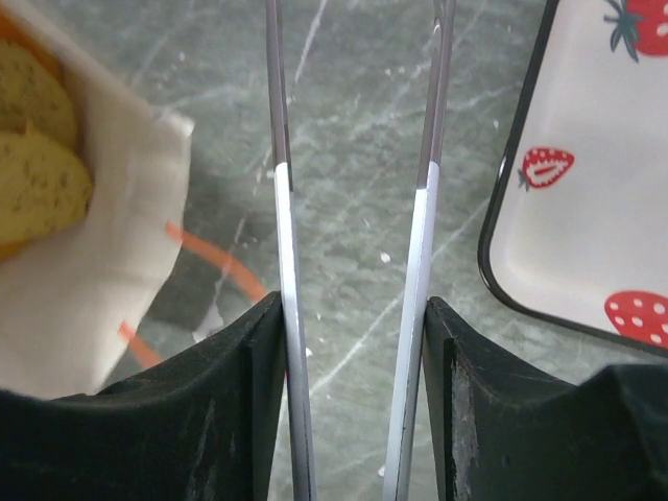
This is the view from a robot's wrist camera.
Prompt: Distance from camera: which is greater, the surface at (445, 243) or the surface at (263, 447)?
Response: the surface at (445, 243)

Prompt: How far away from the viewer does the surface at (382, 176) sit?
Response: 348 mm

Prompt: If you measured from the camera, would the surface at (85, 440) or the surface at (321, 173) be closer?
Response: the surface at (85, 440)

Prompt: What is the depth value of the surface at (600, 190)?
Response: 311 mm

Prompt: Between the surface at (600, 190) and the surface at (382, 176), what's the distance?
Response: 161 mm

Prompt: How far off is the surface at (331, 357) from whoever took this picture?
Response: 349 mm

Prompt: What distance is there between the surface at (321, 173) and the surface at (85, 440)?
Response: 319 mm

